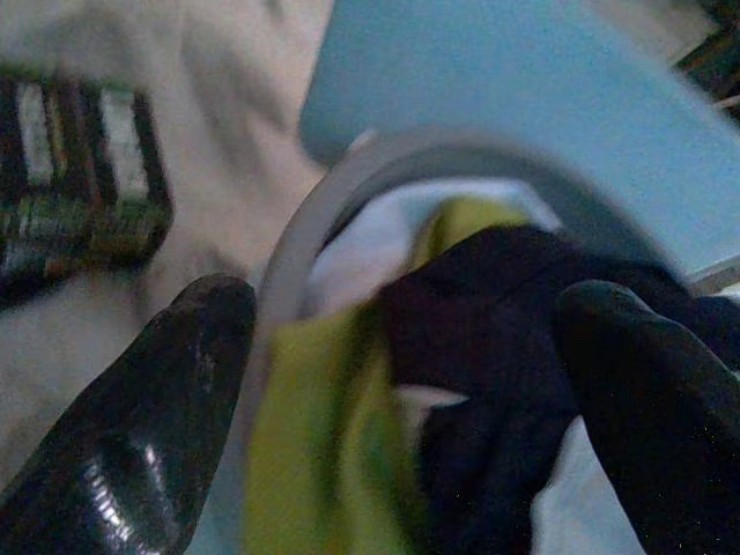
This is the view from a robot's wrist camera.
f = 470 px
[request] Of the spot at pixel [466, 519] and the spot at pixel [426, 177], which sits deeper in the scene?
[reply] The spot at pixel [426, 177]
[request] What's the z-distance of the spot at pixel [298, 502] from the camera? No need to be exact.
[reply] 12 centimetres
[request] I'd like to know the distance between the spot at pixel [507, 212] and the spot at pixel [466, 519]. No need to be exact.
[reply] 20 centimetres
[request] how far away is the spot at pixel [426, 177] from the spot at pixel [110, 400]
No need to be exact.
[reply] 23 centimetres
